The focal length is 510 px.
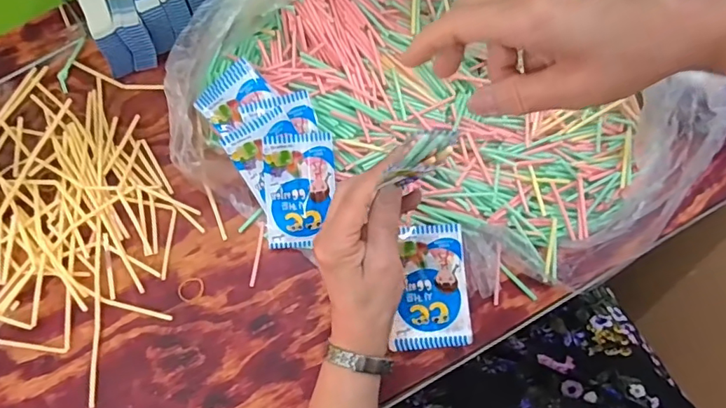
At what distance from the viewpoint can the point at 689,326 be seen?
2.291 feet

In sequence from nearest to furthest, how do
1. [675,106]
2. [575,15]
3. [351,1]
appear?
1. [575,15]
2. [675,106]
3. [351,1]

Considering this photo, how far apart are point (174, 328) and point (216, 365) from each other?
5.1 centimetres

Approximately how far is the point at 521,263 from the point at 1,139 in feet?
1.70

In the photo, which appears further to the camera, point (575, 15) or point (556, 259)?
point (556, 259)

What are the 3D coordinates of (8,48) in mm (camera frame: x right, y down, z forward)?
(-368, -161, 533)

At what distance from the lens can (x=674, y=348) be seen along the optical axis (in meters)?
0.72

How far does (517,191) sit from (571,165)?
2.18 inches

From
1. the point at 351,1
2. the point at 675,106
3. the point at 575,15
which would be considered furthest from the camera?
the point at 351,1

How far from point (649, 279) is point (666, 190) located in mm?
319

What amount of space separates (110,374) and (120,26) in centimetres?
31.3

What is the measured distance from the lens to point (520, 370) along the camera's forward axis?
522mm

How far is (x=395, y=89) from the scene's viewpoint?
506mm

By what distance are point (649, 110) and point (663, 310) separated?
372 mm

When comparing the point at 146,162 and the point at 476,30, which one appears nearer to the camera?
the point at 476,30

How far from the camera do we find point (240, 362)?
462mm

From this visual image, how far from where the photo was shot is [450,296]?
458mm

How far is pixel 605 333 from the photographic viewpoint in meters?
0.52

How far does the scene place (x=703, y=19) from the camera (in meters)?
0.23

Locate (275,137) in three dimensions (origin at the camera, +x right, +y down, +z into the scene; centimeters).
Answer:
(-7.8, -6.0, 46.3)

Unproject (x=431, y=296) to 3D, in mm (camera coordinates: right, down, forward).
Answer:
(61, 82, 457)

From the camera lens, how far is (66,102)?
20.27 inches

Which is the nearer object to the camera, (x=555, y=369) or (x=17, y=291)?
(x=17, y=291)
